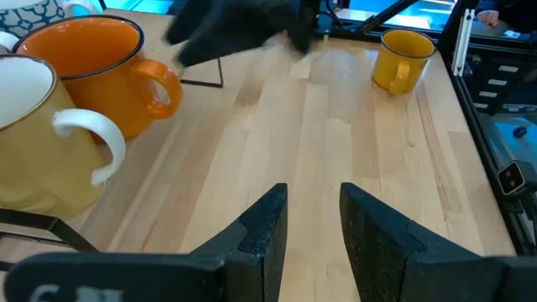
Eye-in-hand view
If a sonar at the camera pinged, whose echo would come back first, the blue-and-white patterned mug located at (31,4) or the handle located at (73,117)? the handle
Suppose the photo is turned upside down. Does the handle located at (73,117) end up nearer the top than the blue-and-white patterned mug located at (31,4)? yes
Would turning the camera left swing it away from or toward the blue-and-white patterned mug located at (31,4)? toward
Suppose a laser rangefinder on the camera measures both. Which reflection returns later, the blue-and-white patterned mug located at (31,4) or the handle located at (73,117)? the blue-and-white patterned mug
